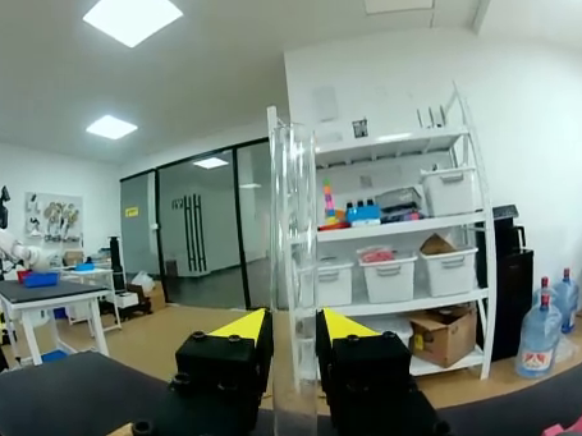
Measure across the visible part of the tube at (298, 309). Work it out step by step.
Real size ≈ 1.6 cm
Edge pixels: (272, 309), (317, 309)
Size in the image = 317 - 272 = 45 px
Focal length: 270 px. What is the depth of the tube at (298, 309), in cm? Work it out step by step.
Distance from the camera = focal length · real size / size in the image = 270 · 1.6 / 45 = 9.6 cm
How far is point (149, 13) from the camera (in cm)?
124.1
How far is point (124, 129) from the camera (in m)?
3.15
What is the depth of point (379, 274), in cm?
130.7
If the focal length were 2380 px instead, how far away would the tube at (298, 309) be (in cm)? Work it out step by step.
Distance from the camera = focal length · real size / size in the image = 2380 · 1.6 / 45 = 84.6 cm
